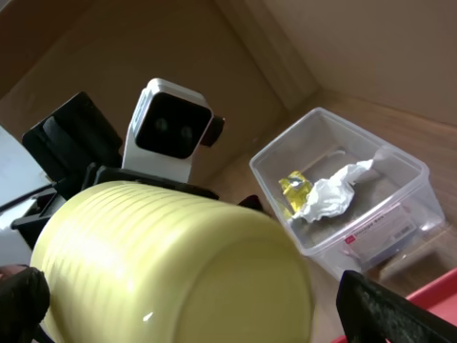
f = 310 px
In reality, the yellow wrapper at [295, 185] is 2.0 inches wide.
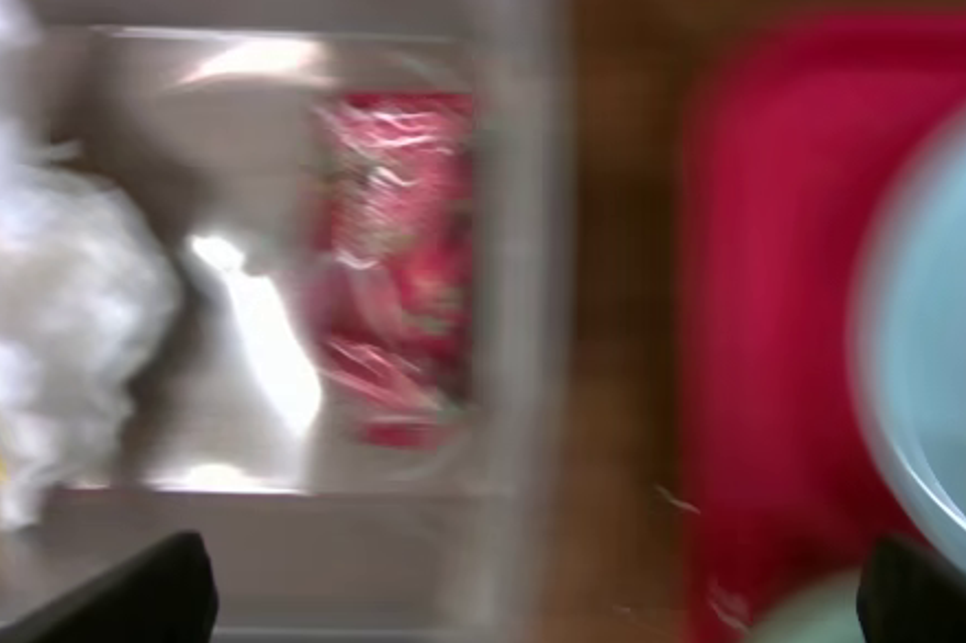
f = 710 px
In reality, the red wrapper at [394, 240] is 1.8 inches wide.
